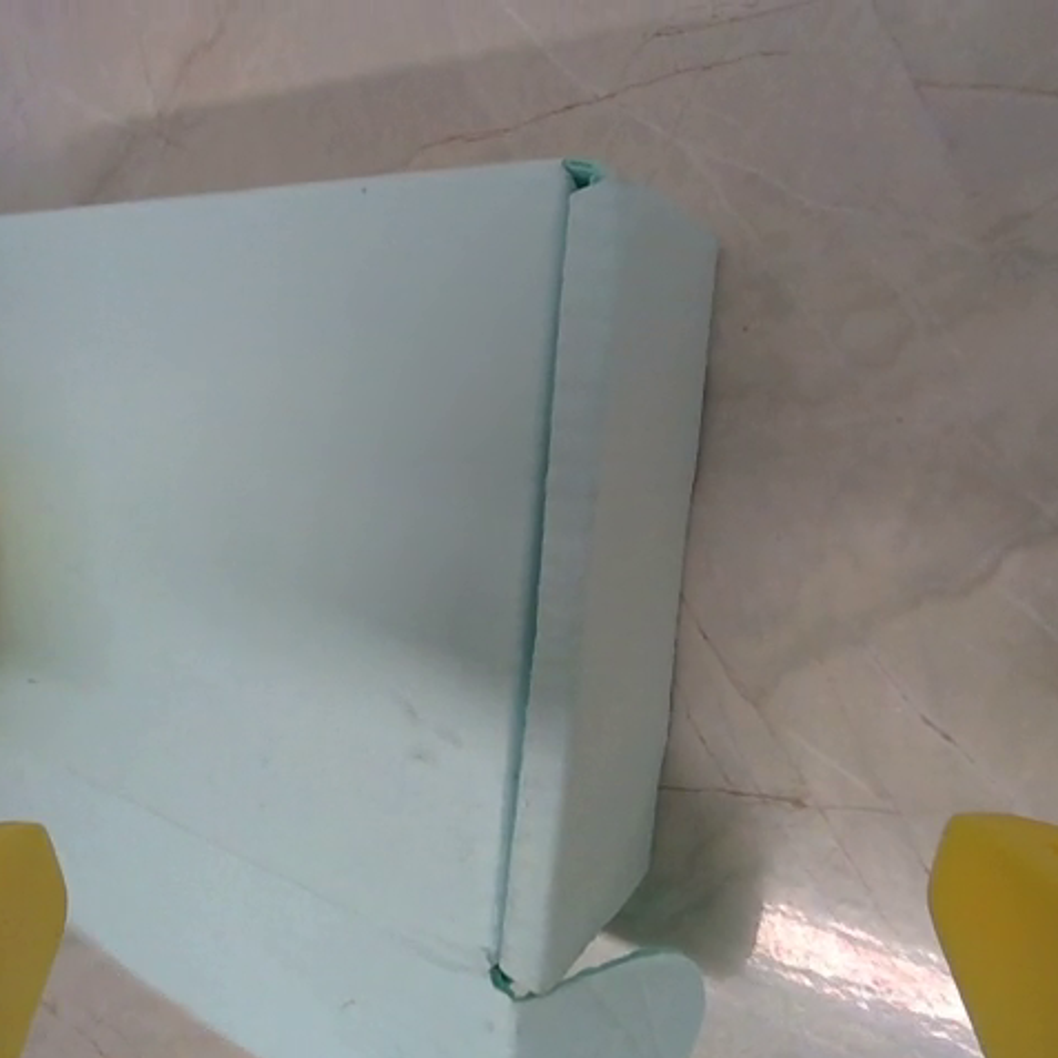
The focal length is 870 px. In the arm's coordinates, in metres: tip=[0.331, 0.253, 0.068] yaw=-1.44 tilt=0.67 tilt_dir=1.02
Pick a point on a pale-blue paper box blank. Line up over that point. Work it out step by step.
Pale-blue paper box blank: pixel (320, 464)
Going straight down, the gripper lands at: (578, 803)
Error right in the image: about -0.037 m
Error up in the image: about 0.044 m
Image right, in the arm's axes = (cos(yaw), sin(yaw)) = (cos(-1.44), sin(-1.44)) = (0.130, -0.991)
Image up, in the arm's axes = (-sin(yaw), cos(yaw)) = (0.991, 0.130)
Move = error right * image right + error up * image up = -0.037 * (0.130, -0.991) + 0.044 * (0.991, 0.130) = (0.039, 0.042) m
Goal = tip + move = (0.331, 0.253) + (0.039, 0.042) = (0.370, 0.295) m
Length of the move = sqrt(0.039^2 + 0.042^2) = 0.057 m
Already lined up (within 0.02 m)? 0.057 >= 0.02, so no
